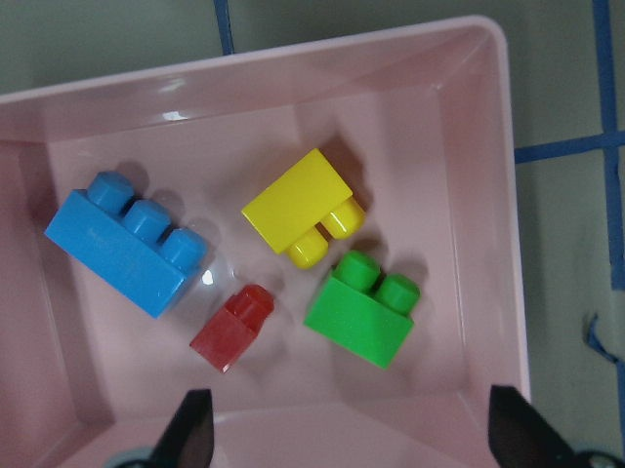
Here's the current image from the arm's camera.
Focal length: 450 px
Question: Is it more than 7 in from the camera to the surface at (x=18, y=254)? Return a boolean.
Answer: true

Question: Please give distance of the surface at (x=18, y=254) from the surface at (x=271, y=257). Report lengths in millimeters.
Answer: 180 mm

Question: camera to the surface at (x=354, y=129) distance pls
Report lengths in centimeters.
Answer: 30.4 cm

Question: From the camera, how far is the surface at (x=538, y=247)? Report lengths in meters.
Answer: 0.312 m

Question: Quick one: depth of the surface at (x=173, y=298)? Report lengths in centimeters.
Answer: 30.0 cm

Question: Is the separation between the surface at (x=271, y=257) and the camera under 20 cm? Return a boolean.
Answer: false

